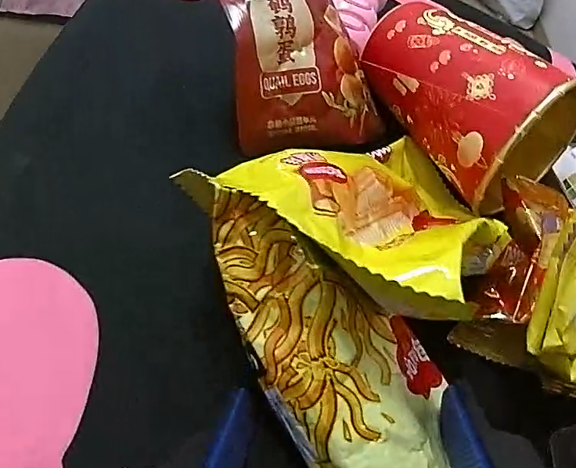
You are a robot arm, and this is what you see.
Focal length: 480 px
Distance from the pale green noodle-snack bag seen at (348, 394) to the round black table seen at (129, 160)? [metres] 0.109
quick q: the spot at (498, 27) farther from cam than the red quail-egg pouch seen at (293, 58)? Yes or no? yes
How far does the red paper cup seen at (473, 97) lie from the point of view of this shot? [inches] 6.1
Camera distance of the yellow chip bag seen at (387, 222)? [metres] 0.119
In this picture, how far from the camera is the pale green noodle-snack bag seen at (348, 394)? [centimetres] 10.4
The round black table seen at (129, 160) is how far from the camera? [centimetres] 16.0
